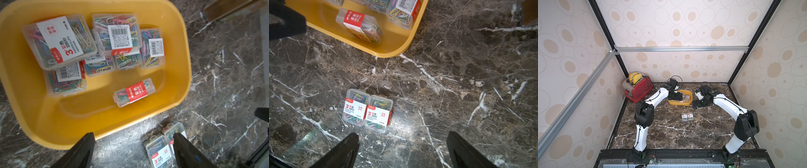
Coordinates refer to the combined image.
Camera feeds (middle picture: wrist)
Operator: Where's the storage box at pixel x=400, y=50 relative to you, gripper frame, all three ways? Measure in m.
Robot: left by 0.005 meters, up by 0.066 meters and forward by 0.080 meters
